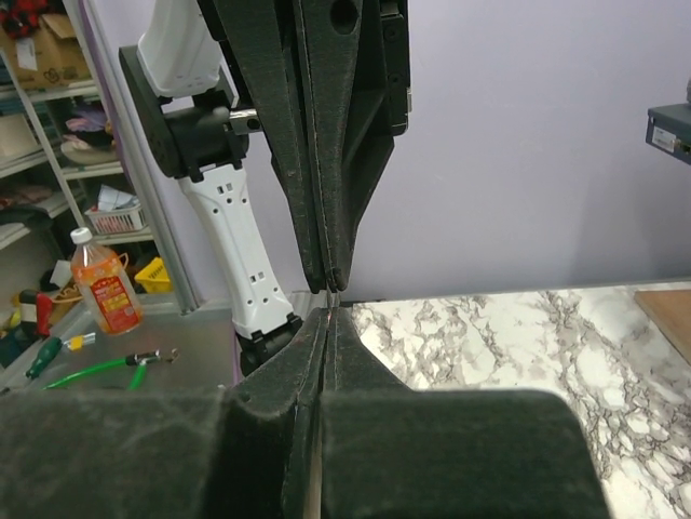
How far from the camera would you say pixel [265, 388] is in m? 0.080 metres
Depth reading at pixel [118, 403] in m? 0.034 metres
Tell me which of pixel [316, 110] and pixel [290, 247] is more distant from the lens. Pixel [290, 247]
